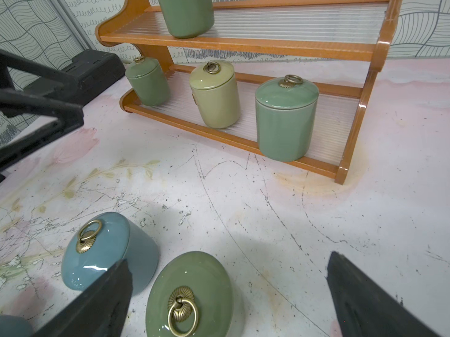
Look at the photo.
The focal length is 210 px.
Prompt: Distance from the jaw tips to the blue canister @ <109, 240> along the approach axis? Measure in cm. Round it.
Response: Around 9 centimetres to go.

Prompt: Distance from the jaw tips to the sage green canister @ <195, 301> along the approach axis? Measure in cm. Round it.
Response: Around 3 centimetres to go.

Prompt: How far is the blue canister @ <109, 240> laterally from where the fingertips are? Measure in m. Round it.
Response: My estimate is 0.12 metres left.

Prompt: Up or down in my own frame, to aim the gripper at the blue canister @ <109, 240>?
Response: Move down.

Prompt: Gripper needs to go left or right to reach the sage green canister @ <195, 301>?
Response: Hmm, left.

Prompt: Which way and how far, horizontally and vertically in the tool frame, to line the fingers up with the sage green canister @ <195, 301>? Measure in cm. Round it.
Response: Go 3 centimetres left and 8 centimetres down.

